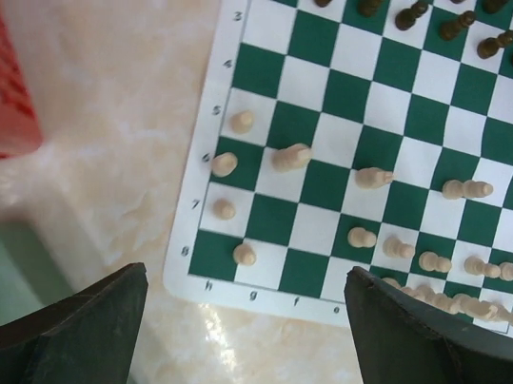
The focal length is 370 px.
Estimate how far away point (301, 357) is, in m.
0.313
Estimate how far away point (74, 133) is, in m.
0.273
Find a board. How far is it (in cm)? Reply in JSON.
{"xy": [408, 104], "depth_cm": 30.8}
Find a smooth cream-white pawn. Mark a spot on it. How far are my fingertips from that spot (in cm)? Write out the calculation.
Where the fingertips would meet: at (243, 276), depth ≈ 14.9 cm
Smooth cream-white pawn: at (455, 189), depth ≈ 30.7 cm
Forward = object depth - fingertip depth = 30.7 - 14.9 = 15.8 cm
Right of the fingertips ≈ 17.7 cm
Down from the fingertips ≈ -5.2 cm
Distance = √(forward² + right² + down²) = √(15.8² + 17.7² + (-5.2)²) = 24.3 cm
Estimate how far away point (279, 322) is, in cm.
30.8
